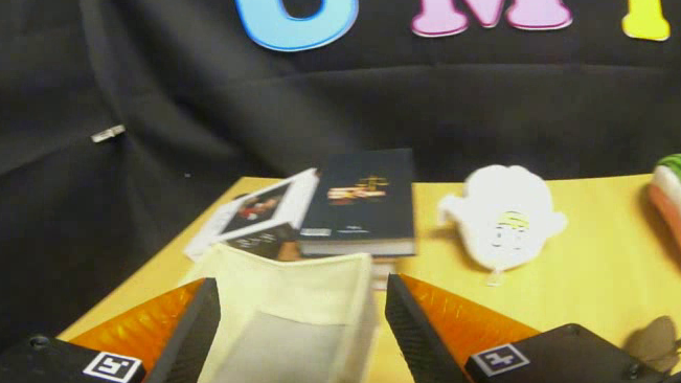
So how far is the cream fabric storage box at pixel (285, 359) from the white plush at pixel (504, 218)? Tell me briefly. Around 35.4 centimeters.
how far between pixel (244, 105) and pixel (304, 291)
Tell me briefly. That's roughly 58.6 centimeters.
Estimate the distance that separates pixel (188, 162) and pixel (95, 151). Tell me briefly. Looks like 28.6 centimeters.
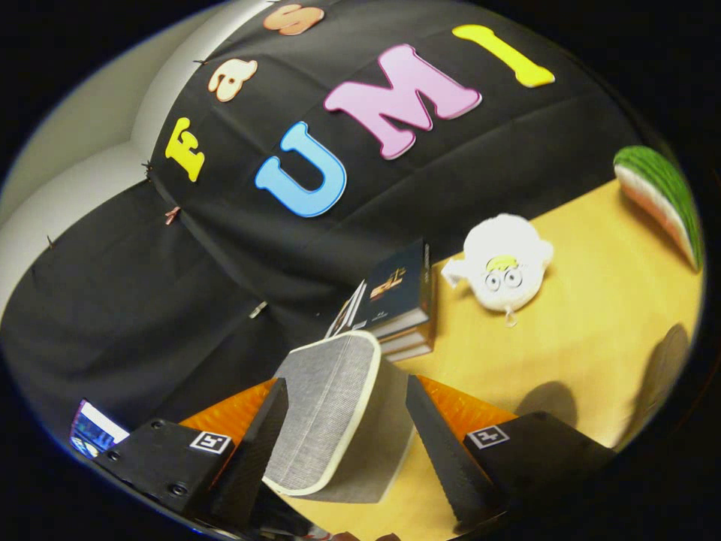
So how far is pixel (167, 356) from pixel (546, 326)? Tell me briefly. Around 115.1 centimeters.
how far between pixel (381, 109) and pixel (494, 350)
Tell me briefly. That's roughly 69.3 centimeters.
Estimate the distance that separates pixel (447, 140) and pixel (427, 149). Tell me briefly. Looks like 6.4 centimeters.
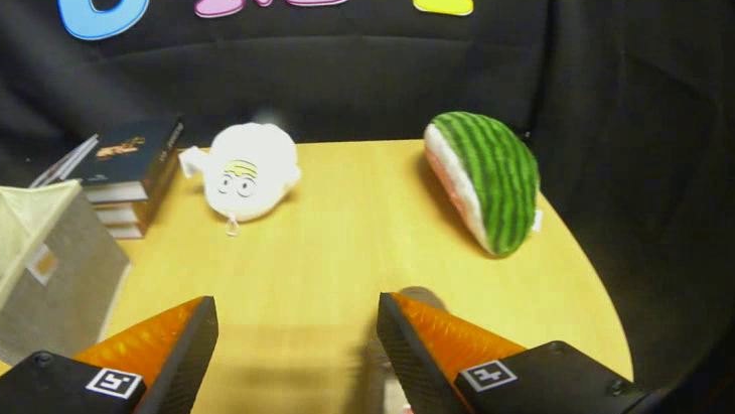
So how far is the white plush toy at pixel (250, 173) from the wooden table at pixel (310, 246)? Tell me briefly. Around 14.9 centimeters.
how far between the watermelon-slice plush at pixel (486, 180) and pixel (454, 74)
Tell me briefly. That's roughly 50.2 centimeters.
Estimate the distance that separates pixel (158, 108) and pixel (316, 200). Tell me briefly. Looks like 52.8 centimeters.
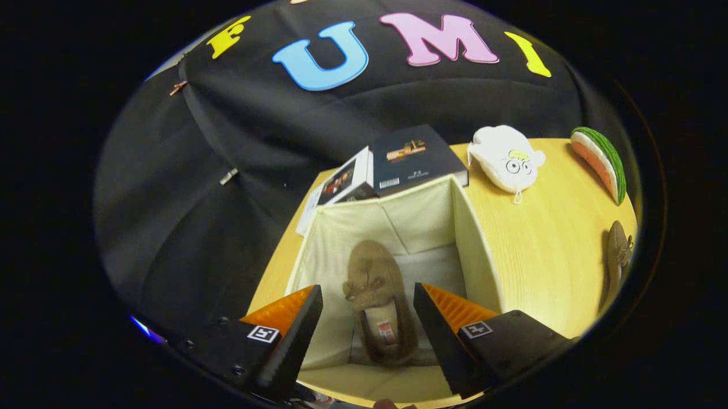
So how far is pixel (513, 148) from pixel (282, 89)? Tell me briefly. Around 74.2 centimeters.
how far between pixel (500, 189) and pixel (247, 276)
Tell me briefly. That's roughly 97.5 centimeters.
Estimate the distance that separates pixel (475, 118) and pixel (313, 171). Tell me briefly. Looks like 68.9 centimeters.
